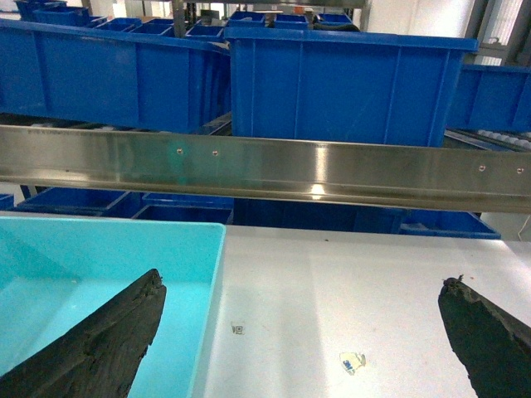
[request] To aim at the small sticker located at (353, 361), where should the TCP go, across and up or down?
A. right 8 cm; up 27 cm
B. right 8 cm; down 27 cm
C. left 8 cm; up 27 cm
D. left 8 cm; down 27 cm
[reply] B. right 8 cm; down 27 cm
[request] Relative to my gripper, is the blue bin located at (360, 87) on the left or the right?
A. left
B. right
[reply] B. right
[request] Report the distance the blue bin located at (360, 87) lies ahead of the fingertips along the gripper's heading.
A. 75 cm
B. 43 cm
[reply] B. 43 cm
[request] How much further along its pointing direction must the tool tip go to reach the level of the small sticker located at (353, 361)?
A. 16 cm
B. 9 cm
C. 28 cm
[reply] A. 16 cm
